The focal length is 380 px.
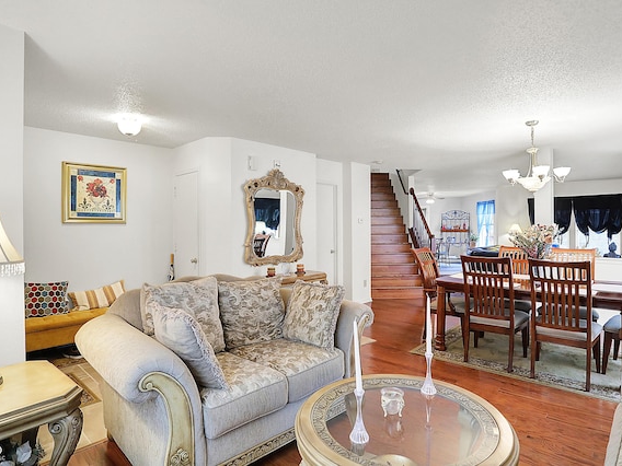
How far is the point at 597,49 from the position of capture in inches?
87.6

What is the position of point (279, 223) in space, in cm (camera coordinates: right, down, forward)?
(-41, -12, 505)

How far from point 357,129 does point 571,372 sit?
3.07m

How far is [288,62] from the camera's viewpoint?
2478mm

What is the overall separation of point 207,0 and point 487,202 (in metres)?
12.5

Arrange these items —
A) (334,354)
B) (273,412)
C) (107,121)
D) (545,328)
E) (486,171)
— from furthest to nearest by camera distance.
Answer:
(486,171) → (107,121) → (545,328) → (334,354) → (273,412)

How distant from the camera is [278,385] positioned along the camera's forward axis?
2114mm

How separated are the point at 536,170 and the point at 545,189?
1494mm

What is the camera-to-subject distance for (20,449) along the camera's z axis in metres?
1.77

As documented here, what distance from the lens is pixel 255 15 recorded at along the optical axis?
1.93 metres

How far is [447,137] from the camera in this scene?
4.47 meters

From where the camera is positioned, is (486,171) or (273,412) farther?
(486,171)

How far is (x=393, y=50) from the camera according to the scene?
7.50ft

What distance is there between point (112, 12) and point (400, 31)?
1473 mm

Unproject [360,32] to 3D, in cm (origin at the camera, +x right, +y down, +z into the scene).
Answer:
(27, -110, 207)

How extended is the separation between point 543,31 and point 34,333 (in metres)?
4.67

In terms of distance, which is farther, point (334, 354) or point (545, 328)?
point (545, 328)

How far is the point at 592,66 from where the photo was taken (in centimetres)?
246

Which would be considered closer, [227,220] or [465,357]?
[465,357]

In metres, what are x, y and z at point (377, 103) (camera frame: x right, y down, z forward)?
(0.57, -1.12, 3.26)

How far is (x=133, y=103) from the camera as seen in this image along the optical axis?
3.31m

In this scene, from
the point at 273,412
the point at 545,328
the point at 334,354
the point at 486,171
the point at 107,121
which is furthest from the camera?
the point at 486,171

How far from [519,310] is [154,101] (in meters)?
4.01
